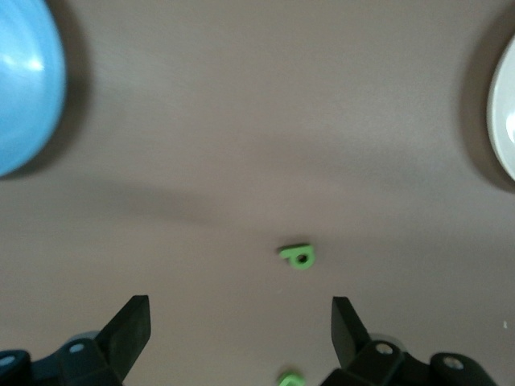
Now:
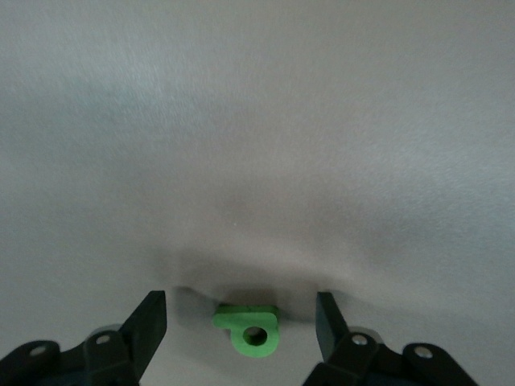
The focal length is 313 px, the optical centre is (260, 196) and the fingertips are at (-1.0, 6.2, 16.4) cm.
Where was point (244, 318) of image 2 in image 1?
[297, 249]
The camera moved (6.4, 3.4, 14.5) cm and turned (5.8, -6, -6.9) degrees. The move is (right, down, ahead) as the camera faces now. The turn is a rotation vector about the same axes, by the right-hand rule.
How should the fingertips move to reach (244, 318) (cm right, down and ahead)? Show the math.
Match in image 1: (297, 249)
Lens distortion: small
With the camera's turn undone = (297, 249) rotated by (-5.8, 6, 6.9) degrees = (323, 290)
Disparity in x = 323 − 244 = 79 px
Pixels from centre = 323 − 260 = 63 px
Depth = (focal length × move right − pixels from centre × move ahead) ÷ disparity = (313 × 6.4 − 63 × 14.5) ÷ 79 = (2003.2 − 913.5) ÷ 79 = 1089.7 ÷ 79 = 13.8 cm
Right of the camera = (x − centre x) × depth ÷ focal length = (244 − 260) × 13.8 ÷ 313 = -0.7 cm
Down from the camera = (y − centre y) × depth ÷ focal length = (318 − 196) × 13.8 ÷ 313 = 5.4 cm
From the fingertips = (right, down, depth) − fingertips = (-0.7, 5.4, 13.8) − (-1.0, 6.2, 16.4) = (0.3, -0.8, -2.6) cm
Between the fingers? maybe
